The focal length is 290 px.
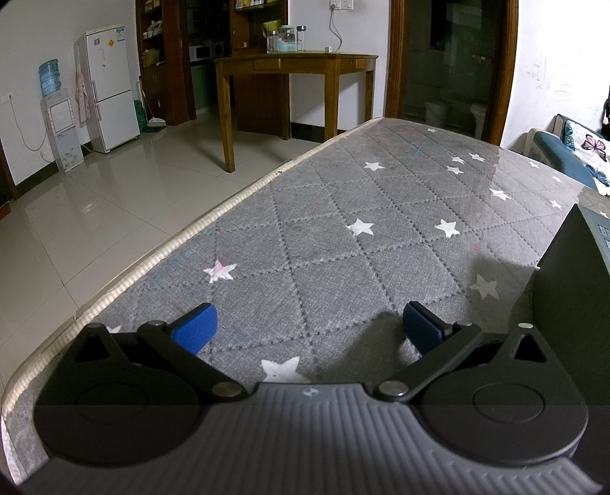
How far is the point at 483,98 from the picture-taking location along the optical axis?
8.995 feet

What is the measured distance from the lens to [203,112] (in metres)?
3.326

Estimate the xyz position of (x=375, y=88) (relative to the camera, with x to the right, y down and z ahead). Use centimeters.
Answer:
(46.9, -108.4, 180.4)

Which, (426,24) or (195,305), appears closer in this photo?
(195,305)

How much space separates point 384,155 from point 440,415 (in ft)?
1.134

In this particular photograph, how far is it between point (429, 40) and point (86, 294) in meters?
4.378

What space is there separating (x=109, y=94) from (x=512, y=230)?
133.61 inches

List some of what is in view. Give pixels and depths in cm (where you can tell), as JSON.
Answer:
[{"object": "dark box", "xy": [572, 304]}, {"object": "bench", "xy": [343, 213], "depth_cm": 24.2}]

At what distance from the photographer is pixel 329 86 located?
121.5 cm

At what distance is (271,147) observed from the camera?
86.99 inches

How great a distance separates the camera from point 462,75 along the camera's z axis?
2762mm

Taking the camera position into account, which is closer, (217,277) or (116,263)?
(217,277)

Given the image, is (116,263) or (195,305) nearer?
(195,305)

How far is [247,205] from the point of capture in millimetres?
254

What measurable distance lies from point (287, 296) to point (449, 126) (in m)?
3.398

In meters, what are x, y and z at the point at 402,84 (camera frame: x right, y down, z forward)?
(0.667, -1.124, 1.779)

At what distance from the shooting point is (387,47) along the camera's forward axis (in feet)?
5.218

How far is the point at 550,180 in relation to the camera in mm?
330
